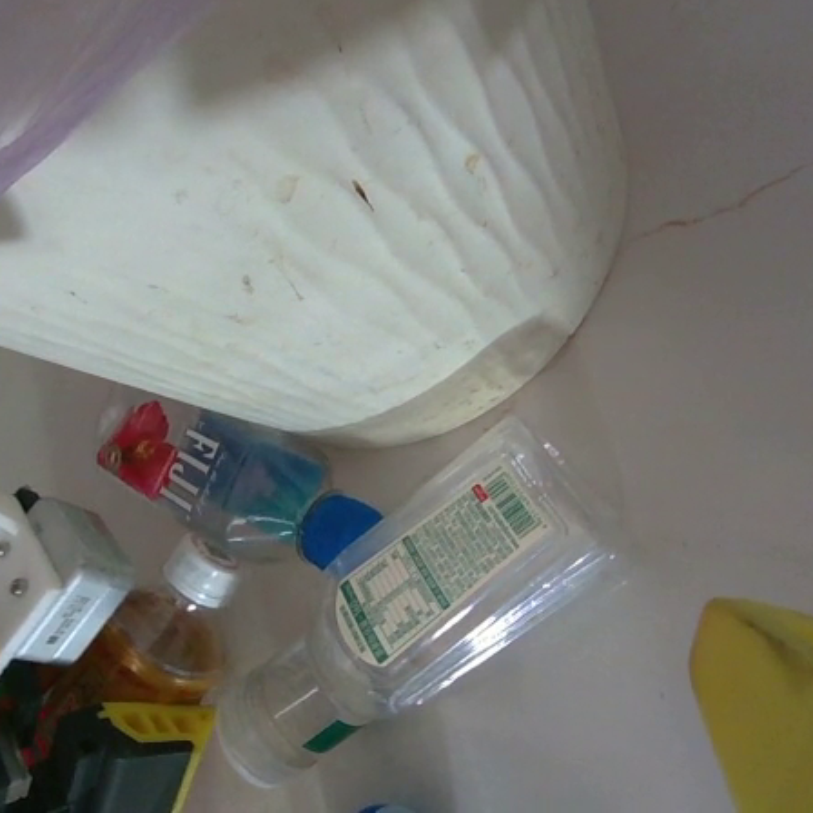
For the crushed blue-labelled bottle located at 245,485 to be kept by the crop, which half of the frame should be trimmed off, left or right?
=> Right.
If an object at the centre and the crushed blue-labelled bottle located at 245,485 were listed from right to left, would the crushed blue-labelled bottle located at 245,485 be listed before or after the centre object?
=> After.
